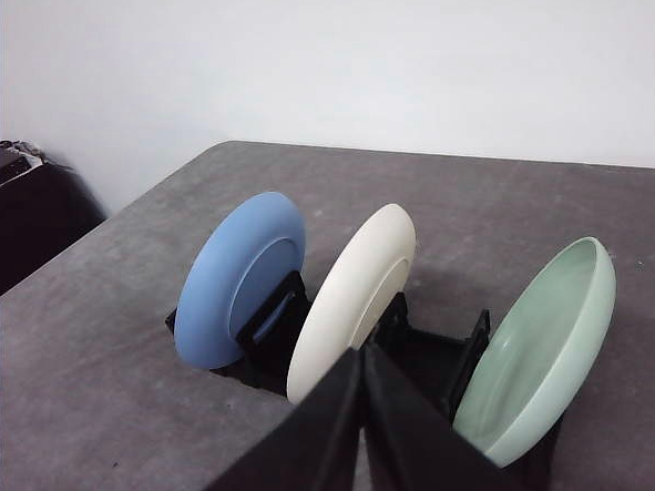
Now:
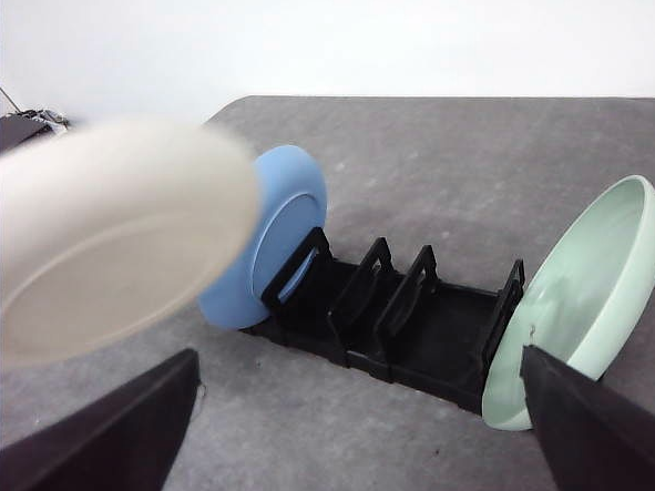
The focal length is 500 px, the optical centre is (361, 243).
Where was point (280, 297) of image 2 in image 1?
[255, 338]
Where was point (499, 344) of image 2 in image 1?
[465, 389]
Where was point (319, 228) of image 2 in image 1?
[297, 272]
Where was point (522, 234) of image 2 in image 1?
[488, 286]
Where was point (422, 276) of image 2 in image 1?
[394, 322]
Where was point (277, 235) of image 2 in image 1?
[256, 277]
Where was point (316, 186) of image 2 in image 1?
[296, 232]
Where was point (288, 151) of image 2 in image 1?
[271, 197]
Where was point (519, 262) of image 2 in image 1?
[485, 312]
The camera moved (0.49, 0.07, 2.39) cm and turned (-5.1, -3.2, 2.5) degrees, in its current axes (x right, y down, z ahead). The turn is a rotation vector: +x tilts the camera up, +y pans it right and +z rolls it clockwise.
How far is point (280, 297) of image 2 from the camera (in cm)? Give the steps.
Same point in image 1: (255, 338)
Lens distortion: small
Corrected for the turn = (255, 338) rotated by (5.1, 3.2, -2.5) degrees = (288, 296)
Disparity in x = 288 - 280 = 8 px, too small to triangulate
Depth by eye: about 51.7 cm
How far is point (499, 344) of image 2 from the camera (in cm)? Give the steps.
Same point in image 1: (465, 389)
Lens distortion: small
Corrected for the turn = (465, 389) rotated by (5.1, 3.2, -2.5) degrees = (497, 338)
Disparity in y = 338 - 344 = -6 px, too small to triangulate
Depth by eye: about 43.1 cm
